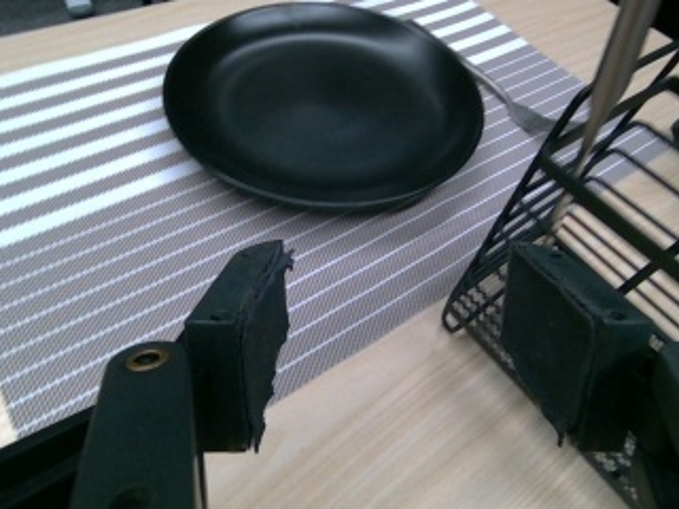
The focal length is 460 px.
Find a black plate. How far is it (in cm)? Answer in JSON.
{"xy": [323, 100], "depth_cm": 32.8}
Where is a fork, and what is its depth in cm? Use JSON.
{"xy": [527, 119], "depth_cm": 35.1}
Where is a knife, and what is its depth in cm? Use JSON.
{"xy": [614, 75], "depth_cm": 12.0}
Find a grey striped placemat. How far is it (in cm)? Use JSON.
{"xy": [68, 202], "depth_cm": 26.5}
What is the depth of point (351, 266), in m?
0.263
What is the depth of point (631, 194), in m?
0.321
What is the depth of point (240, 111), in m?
0.312
